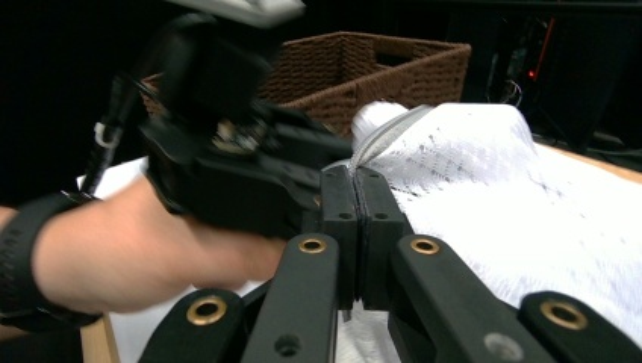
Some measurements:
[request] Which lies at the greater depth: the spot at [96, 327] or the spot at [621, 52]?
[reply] spot at [621, 52]
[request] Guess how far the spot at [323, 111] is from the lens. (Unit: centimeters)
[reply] 33.2
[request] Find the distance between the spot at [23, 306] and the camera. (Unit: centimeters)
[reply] 15.4
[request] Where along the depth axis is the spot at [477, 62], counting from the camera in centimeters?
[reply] 146.5
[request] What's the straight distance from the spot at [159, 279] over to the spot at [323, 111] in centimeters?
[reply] 22.7
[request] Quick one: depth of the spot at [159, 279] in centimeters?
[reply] 15.3
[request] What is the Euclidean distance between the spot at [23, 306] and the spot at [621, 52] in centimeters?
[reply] 173.1
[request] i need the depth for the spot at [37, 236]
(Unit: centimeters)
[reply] 15.8
